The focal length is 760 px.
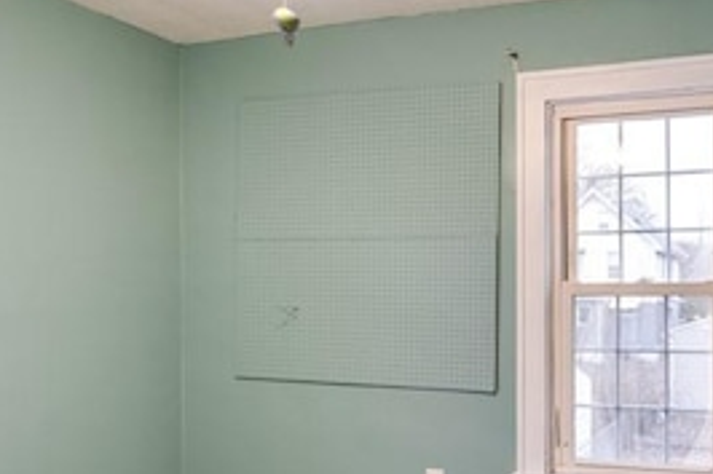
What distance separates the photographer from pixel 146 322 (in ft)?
11.6

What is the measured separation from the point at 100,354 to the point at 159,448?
516mm

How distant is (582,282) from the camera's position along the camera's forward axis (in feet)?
9.15

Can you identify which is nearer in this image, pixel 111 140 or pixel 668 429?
pixel 668 429

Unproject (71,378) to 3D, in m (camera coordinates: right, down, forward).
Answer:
(-1.03, 0.55, 3.22)

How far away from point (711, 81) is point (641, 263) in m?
0.70

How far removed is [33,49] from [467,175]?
63.5 inches

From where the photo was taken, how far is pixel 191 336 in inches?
144

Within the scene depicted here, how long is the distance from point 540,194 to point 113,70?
71.2 inches

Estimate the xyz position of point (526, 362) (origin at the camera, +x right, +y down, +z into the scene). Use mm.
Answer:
(650, 479, 2810)

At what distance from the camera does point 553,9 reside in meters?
2.86

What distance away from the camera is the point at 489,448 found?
2.88 metres

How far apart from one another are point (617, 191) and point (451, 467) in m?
1.26

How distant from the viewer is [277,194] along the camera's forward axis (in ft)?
11.3

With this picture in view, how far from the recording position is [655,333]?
263cm

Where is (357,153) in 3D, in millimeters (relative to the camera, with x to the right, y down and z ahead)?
(34, -336, 3254)

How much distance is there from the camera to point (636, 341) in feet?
8.77

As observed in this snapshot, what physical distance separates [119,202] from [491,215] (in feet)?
5.03

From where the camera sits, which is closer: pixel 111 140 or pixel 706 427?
pixel 706 427

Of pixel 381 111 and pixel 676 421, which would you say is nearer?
pixel 676 421

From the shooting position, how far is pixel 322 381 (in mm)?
3289
